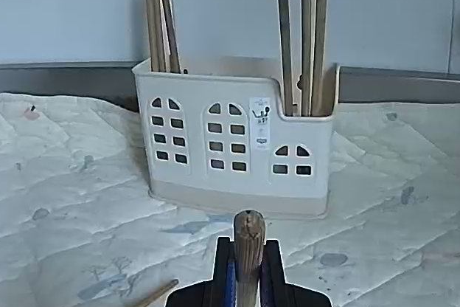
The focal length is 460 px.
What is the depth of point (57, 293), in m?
0.349
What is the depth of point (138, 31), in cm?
56.0
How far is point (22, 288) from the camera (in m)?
0.352
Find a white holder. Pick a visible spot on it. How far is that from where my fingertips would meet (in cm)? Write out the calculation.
Where the fingertips would meet: pixel (244, 264), depth ≈ 12.9 cm
White holder: pixel (224, 147), depth ≈ 43.2 cm
Ahead = object depth - fingertip depth = 43.2 - 12.9 = 30.3 cm
Right of the fingertips ≈ -1.7 cm
Down from the fingertips ≈ -2.8 cm
Straight-line distance = sqrt(ahead^2 + right^2 + down^2) = sqrt(30.3^2 + (-1.7)^2 + (-2.8)^2) = 30.5 cm
